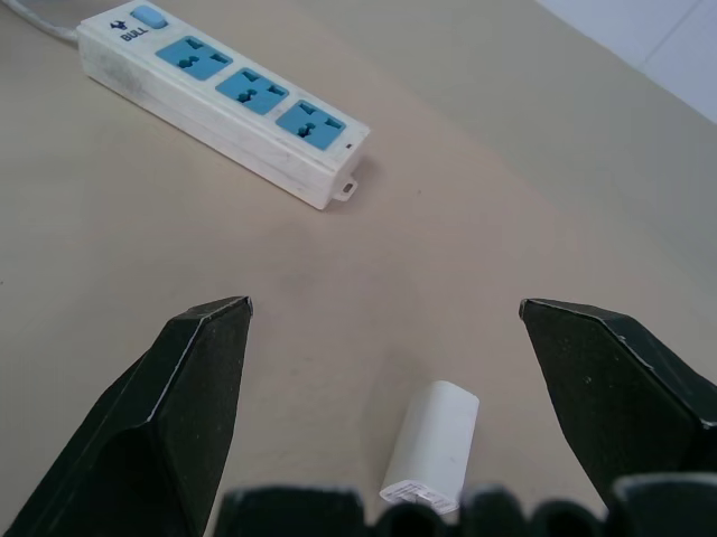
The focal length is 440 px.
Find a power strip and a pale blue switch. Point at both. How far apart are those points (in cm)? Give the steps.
Power strip: pixel (175, 72), depth ≈ 23.3 cm
Pale blue switch: pixel (160, 22), depth ≈ 24.6 cm
Offset in the image plane ≈ 3.7 cm
Depth offset = 24.6 - 23.3 = 1.3 cm
Distance = sqrt(offset in the image plane^2 + depth offset^2) = sqrt(3.7^2 + 1.3^2) = 3.9 cm
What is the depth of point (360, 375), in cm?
21.7
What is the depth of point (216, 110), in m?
0.234
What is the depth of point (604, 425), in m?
0.073
